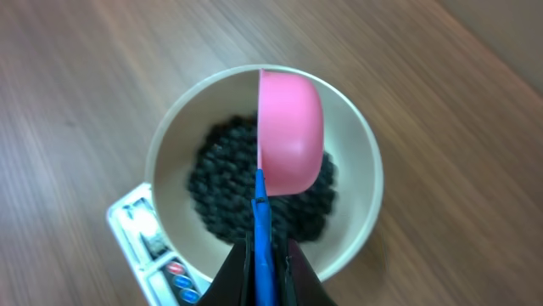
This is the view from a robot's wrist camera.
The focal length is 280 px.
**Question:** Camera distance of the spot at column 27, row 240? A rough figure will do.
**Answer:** Roughly 12 inches from the viewpoint.

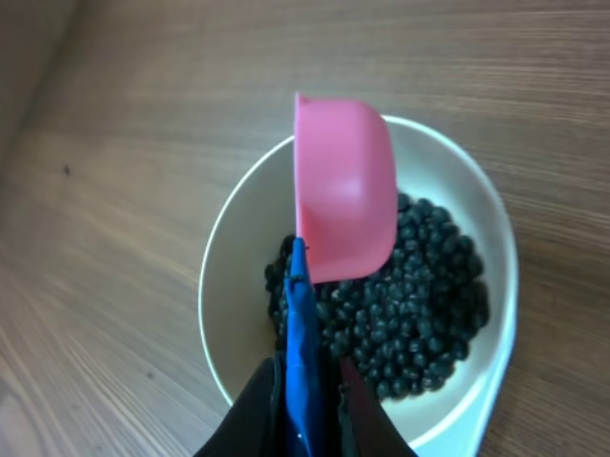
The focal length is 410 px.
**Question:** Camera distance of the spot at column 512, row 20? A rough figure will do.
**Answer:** Roughly 11 inches from the viewpoint.

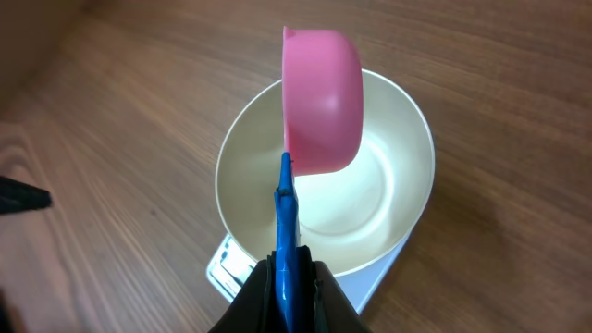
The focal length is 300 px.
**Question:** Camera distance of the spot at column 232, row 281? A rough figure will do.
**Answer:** Roughly 12 inches from the viewpoint.

